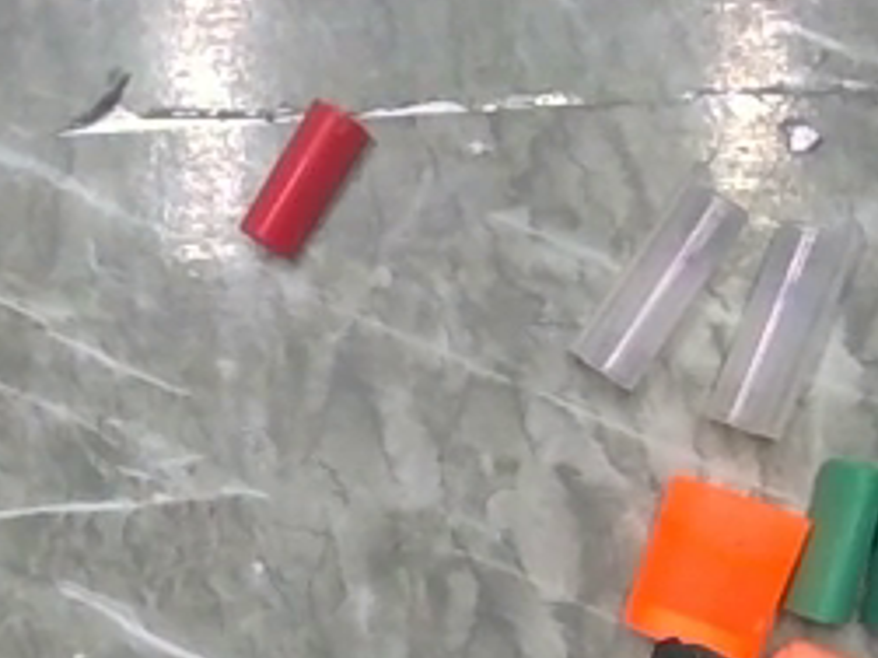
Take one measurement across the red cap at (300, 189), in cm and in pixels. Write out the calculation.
Real size ≈ 3.1 cm
Opposite edges: (266, 249), (345, 113)
Size in the image = √((345 - 266)² + (249 - 113)²) = 157 px
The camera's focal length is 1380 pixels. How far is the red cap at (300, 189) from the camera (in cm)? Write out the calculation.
Distance from the camera = focal length × real size / size in the image = 1380 × 3.1 / 157 = 27.2 cm
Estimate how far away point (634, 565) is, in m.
0.273
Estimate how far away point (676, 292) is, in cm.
26.3
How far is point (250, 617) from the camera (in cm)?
29.0
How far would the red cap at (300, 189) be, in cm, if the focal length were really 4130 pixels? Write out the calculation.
Distance from the camera = focal length × real size / size in the image = 4130 × 3.1 / 157 = 81.5 cm
